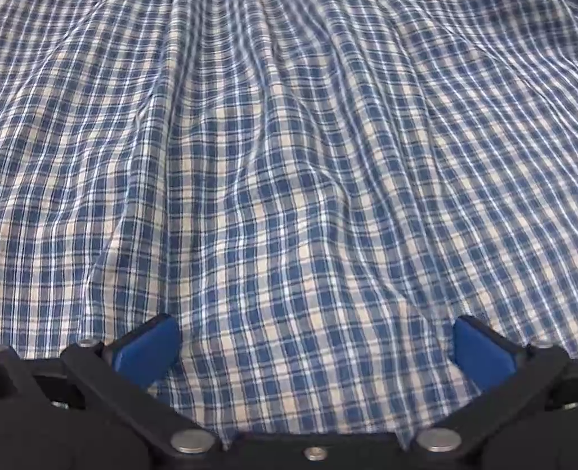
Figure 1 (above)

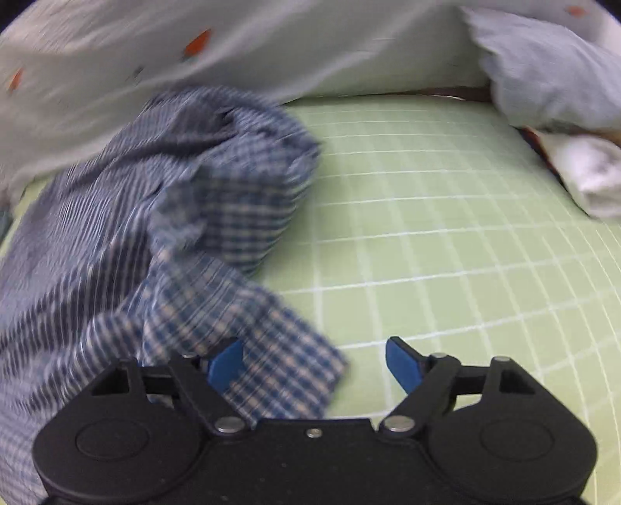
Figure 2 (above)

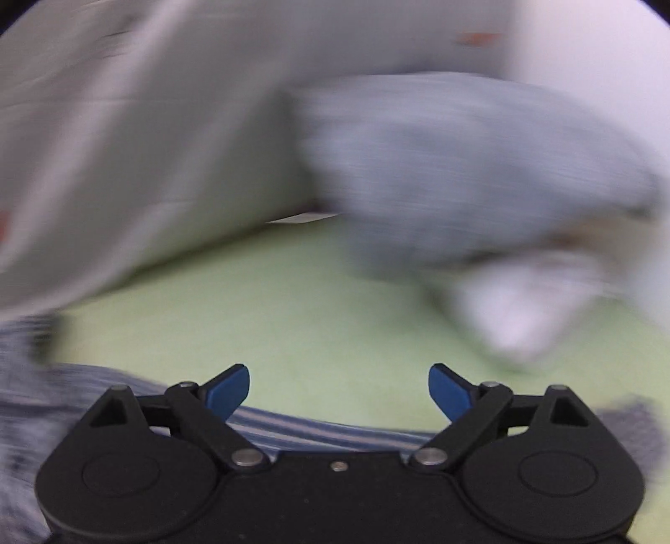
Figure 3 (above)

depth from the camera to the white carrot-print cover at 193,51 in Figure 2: 13.3 in
